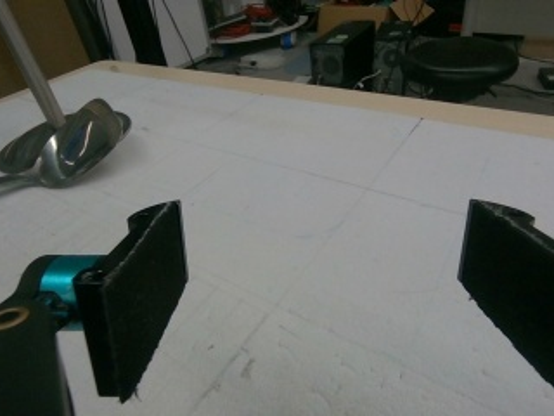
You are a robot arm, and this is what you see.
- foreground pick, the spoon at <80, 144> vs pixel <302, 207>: pixel <302, 207>
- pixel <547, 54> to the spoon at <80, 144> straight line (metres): 2.29
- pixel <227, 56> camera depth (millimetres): 2934
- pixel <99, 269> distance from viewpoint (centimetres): 7
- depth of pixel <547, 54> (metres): 1.87
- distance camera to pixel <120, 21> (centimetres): 148
